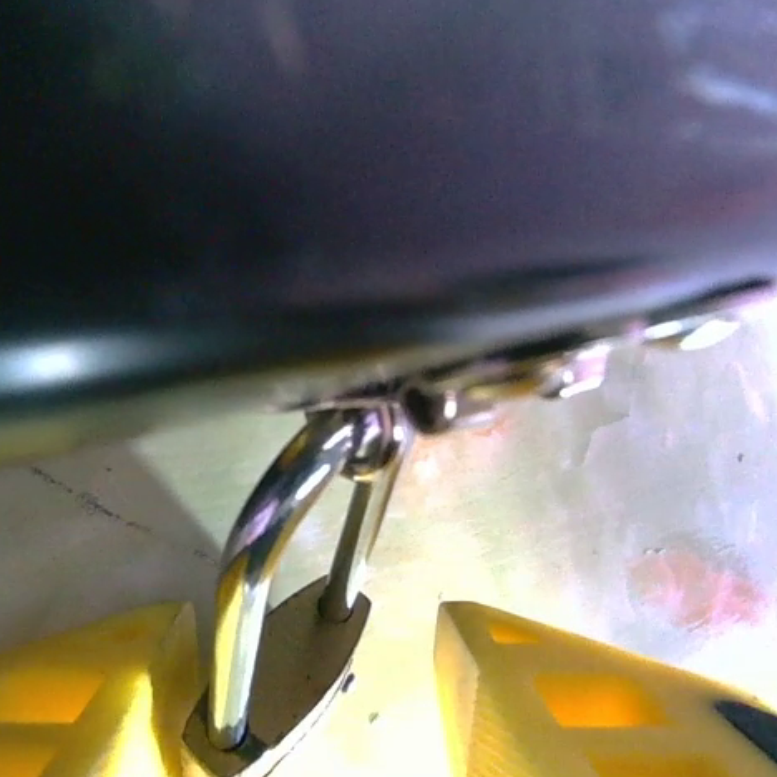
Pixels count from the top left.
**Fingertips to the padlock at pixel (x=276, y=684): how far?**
Close to 1.9 cm.

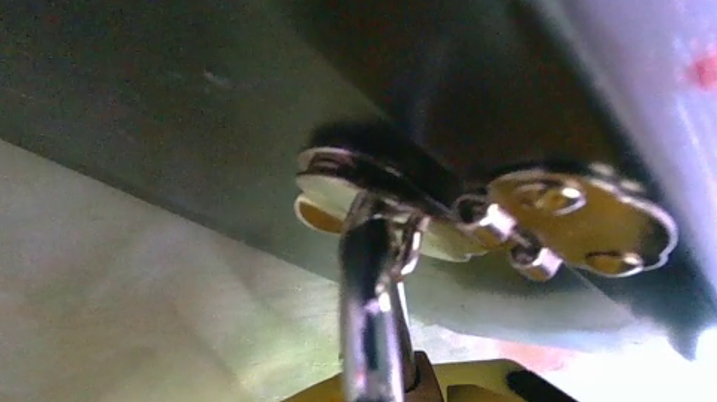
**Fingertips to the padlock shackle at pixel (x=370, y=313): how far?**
Close to 3.2 cm.

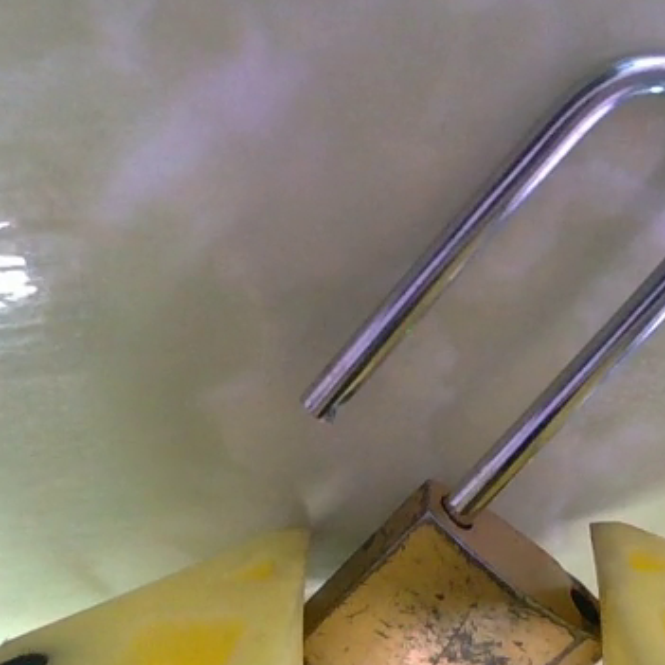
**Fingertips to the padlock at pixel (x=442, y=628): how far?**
Close to 0.9 cm.

